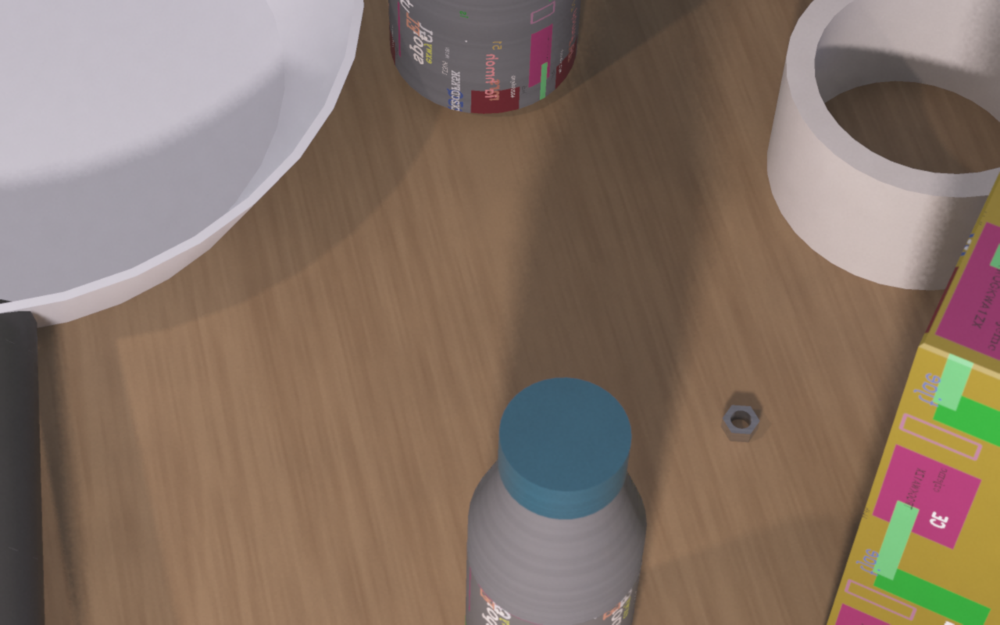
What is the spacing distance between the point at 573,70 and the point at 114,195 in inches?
6.18

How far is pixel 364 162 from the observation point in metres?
0.708

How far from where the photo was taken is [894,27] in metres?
0.709

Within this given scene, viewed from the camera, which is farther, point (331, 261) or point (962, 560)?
point (331, 261)

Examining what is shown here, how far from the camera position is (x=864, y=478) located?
0.646 metres

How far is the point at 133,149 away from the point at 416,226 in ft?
0.310

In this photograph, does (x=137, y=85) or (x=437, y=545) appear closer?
(x=437, y=545)

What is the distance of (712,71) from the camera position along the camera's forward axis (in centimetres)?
73.2

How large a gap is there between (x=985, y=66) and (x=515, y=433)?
11.25 inches

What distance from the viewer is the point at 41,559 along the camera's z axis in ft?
1.865

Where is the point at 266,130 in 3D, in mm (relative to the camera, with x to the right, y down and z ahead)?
(-75, -59, 709)

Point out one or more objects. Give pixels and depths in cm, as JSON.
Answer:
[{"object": "nut", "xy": [744, 416], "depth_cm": 65.5}]

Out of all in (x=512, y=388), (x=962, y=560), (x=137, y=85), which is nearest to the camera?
(x=962, y=560)

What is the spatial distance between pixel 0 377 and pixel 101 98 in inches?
5.66

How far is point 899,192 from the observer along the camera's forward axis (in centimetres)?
64.8

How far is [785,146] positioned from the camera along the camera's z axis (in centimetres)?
68.1

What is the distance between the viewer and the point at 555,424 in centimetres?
49.8

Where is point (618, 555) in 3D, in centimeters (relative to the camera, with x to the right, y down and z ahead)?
(2.8, 5.7, 51.7)
